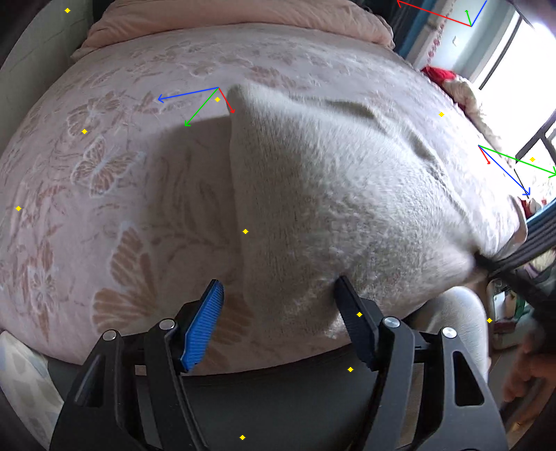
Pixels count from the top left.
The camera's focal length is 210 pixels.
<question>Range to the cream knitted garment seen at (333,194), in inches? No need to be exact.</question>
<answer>roughly 5in</answer>
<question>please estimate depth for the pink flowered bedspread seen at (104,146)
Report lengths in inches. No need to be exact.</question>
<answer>roughly 8in</answer>
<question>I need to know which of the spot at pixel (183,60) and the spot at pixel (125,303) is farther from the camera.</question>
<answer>the spot at pixel (183,60)</answer>
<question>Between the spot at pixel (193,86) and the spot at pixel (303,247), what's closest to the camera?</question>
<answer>the spot at pixel (303,247)</answer>
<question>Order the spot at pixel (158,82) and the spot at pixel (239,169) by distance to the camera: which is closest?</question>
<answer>the spot at pixel (239,169)</answer>
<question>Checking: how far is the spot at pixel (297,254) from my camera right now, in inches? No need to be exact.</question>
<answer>roughly 5in</answer>
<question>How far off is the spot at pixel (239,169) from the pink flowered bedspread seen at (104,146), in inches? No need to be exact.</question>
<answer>roughly 9in</answer>
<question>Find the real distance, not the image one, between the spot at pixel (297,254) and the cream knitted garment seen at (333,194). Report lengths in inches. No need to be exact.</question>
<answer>roughly 2in</answer>
